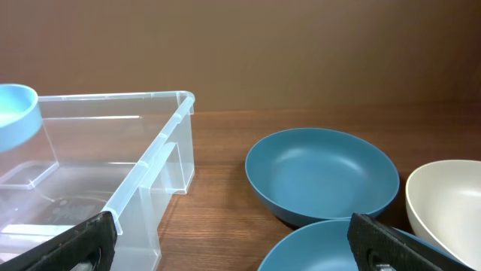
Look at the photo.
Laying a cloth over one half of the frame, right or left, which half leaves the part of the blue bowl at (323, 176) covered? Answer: Right.
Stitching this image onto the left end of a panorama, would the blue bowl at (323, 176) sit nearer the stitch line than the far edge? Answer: Yes.
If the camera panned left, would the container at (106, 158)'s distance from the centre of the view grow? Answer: No.
